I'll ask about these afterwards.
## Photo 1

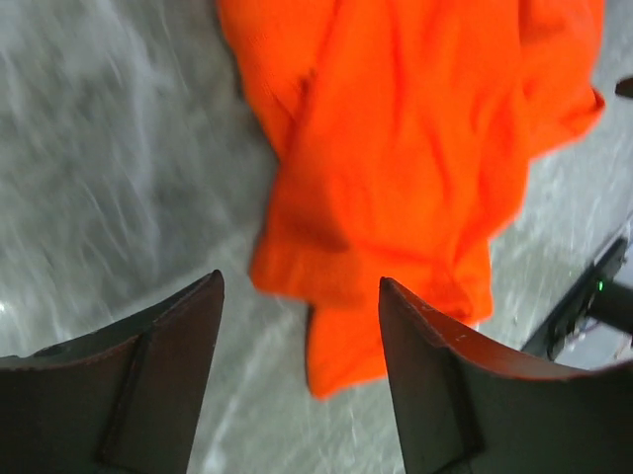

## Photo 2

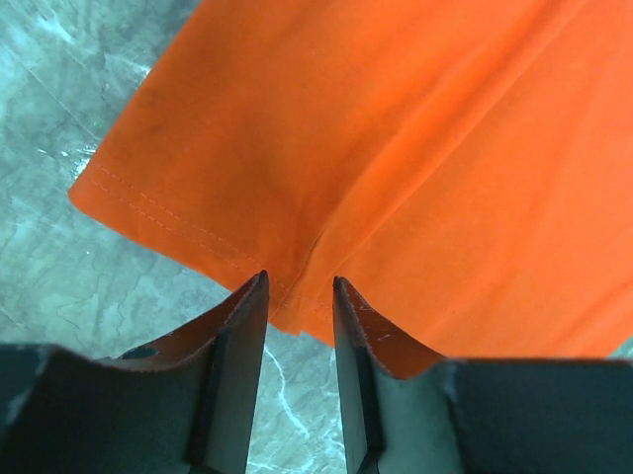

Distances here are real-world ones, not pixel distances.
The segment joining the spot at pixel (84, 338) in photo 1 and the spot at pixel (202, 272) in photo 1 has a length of 78mm.
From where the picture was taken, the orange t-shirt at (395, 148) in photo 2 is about 167mm away.
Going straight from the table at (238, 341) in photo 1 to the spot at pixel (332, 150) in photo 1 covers 101mm.
